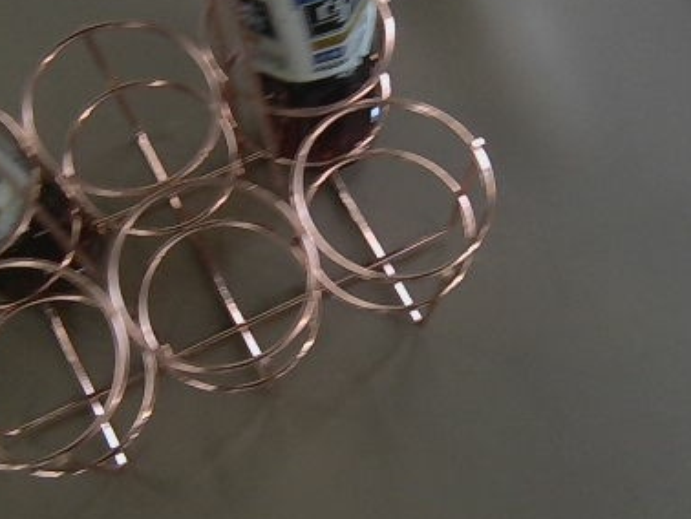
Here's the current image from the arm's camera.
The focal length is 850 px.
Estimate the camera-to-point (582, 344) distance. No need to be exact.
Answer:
48 centimetres
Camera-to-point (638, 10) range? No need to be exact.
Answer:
55 centimetres
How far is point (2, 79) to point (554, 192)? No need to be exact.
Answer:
33 centimetres
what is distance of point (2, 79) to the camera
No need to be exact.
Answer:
51 centimetres
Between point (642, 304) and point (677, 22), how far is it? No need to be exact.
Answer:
19 centimetres
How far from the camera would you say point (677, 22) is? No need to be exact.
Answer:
55 centimetres
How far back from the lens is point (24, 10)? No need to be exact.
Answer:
52 centimetres
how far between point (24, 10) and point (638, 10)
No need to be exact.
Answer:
39 centimetres
